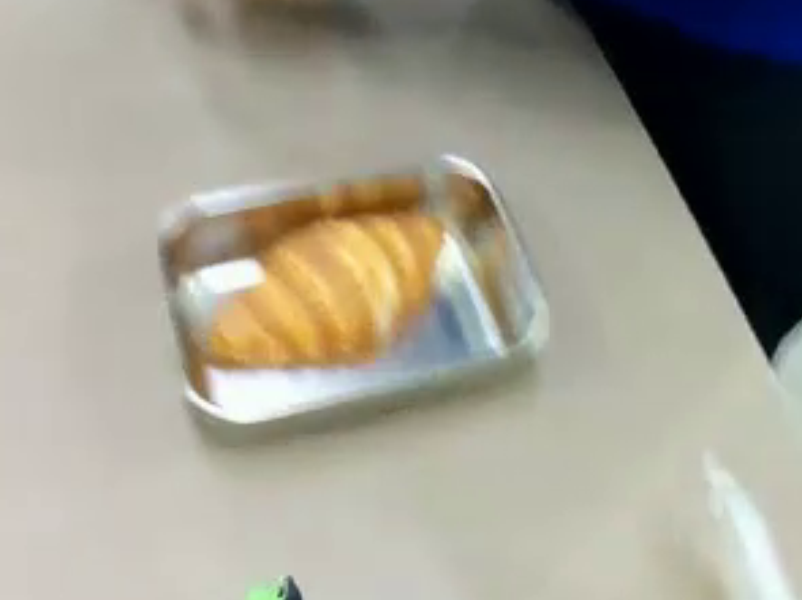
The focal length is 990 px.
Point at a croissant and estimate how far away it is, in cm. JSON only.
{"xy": [346, 283], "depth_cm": 49.7}
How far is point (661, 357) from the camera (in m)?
0.56
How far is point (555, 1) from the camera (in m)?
0.70
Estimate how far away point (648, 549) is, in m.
0.50
